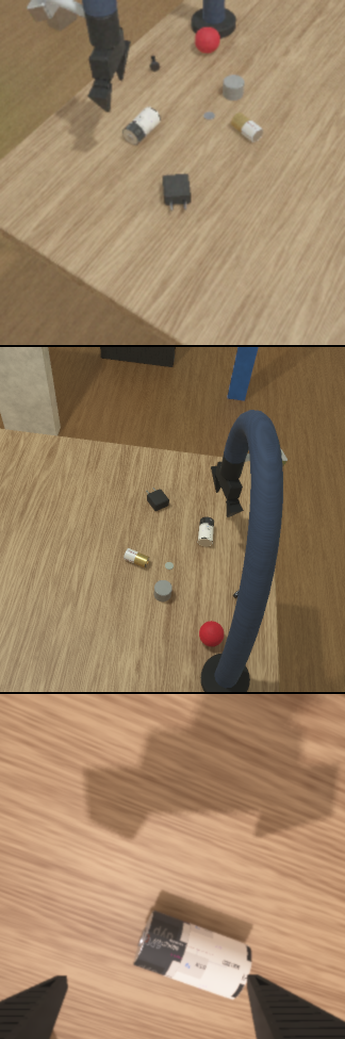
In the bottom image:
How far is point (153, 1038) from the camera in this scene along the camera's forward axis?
0.26 meters

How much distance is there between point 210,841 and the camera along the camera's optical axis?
0.22m

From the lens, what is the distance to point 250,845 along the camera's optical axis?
217 mm

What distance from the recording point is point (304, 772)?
20.5cm

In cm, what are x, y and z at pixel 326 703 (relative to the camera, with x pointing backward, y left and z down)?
(-19.4, -8.0, -8.4)

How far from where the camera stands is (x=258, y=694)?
0.19 meters

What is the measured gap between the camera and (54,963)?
9.53 inches

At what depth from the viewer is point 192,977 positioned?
8.12 inches

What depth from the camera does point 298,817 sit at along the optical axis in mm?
212

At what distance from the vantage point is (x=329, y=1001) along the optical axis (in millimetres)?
246

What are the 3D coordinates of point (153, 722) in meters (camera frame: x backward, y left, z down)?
(-0.200, 0.010, -0.075)
